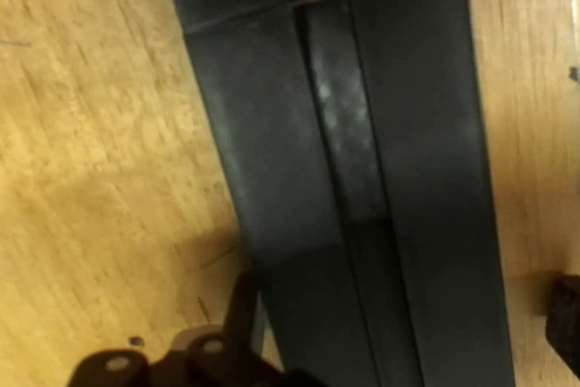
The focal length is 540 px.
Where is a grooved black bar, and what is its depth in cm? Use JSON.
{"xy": [410, 11], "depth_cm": 12.6}
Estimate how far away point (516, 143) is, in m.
0.143
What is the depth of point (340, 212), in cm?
14.3
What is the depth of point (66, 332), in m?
0.165
